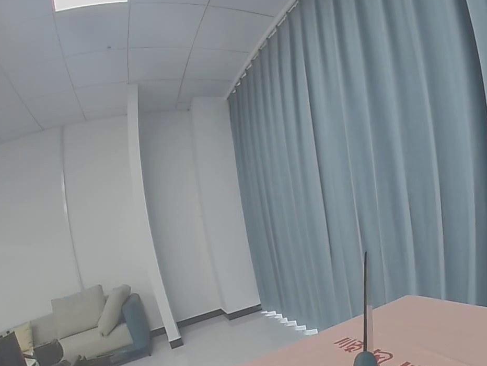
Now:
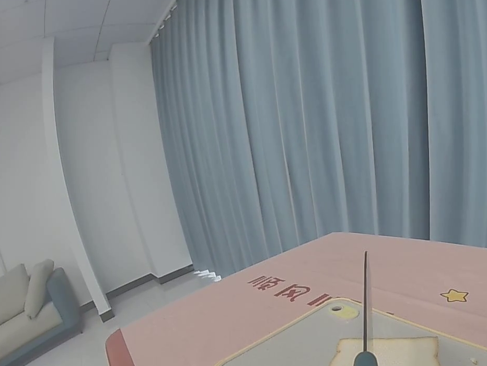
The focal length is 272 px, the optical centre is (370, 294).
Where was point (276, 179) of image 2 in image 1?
[347, 234]
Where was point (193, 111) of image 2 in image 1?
[269, 165]
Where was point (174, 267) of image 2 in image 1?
[243, 306]
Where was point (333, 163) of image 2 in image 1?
[402, 222]
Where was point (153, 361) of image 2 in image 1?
out of view
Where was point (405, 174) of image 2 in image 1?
[472, 235]
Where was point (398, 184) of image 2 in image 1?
[465, 244]
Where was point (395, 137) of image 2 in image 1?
[462, 201]
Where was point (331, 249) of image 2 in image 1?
[407, 314]
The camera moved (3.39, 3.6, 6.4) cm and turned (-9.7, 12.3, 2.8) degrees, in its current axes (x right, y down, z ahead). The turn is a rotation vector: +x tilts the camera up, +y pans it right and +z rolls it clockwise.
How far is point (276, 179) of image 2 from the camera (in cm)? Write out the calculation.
Match in image 1: (347, 234)
Lens distortion: too large to triangulate
Depth by eye: about 155.1 cm
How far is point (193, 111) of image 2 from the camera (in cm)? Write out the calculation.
Match in image 1: (269, 165)
Lens distortion: too large to triangulate
Depth by eye: about 176.3 cm
